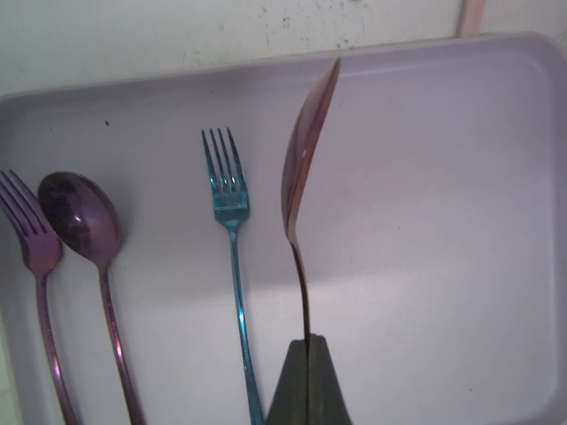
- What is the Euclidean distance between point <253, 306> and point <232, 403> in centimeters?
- roughly 6.6 cm
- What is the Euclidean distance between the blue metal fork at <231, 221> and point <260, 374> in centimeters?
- roughly 10.3 cm
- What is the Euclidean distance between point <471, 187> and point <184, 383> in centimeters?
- roughly 23.5 cm
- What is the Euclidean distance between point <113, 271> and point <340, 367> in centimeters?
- roughly 16.4 cm
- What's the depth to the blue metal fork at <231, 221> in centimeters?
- roughly 15.1 cm
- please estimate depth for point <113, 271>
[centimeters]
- roughly 15.7 cm
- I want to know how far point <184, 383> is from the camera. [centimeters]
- roughly 16.4 cm
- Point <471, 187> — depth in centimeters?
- roughly 16.1 cm
